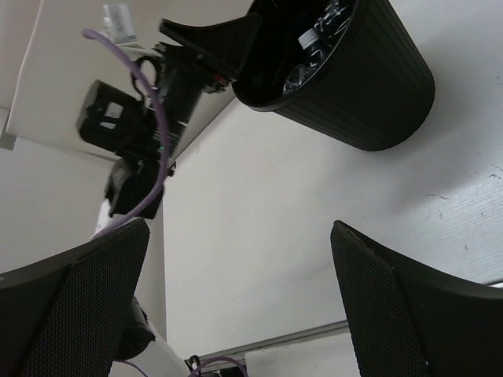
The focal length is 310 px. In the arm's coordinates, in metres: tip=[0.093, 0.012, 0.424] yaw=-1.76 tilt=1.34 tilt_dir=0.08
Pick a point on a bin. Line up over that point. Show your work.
Bin: pixel (369, 96)
Going straight down, the gripper lands at: (478, 273)
Gap right in the image ~ -0.041 m
Gap up in the image ~ 0.224 m
Image right, in the arm's axes = (cos(yaw), sin(yaw)) = (cos(-1.76), sin(-1.76)) = (-0.188, -0.982)
Image up, in the arm's axes = (-sin(yaw), cos(yaw)) = (0.982, -0.188)
Move = gap right * image right + gap up * image up = -0.041 * (-0.188, -0.982) + 0.224 * (0.982, -0.188) = (0.228, -0.002) m
New position = tip + move = (0.093, 0.012) + (0.228, -0.002) = (0.321, 0.010) m
Length of the move = sqrt(0.228**2 + (-0.002)**2) = 0.228 m
Lined up already (within 0.02 m)? 0.228 >= 0.02, so no
